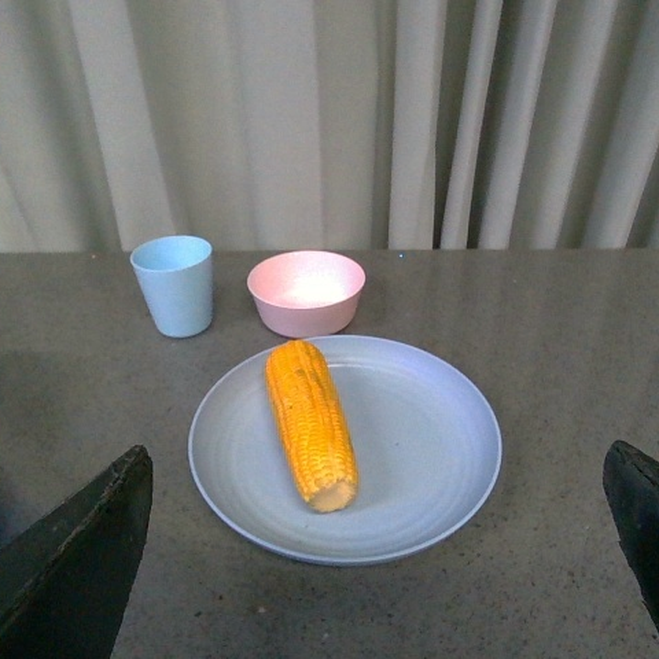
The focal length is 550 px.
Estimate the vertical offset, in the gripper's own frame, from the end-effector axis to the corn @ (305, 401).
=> Move 16.3 cm down.
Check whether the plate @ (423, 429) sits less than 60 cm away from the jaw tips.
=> yes
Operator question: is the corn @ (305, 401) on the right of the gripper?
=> no
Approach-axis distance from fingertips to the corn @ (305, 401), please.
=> Looks like 23.4 cm.
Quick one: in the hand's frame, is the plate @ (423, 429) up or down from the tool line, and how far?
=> Shift 20.4 cm down.
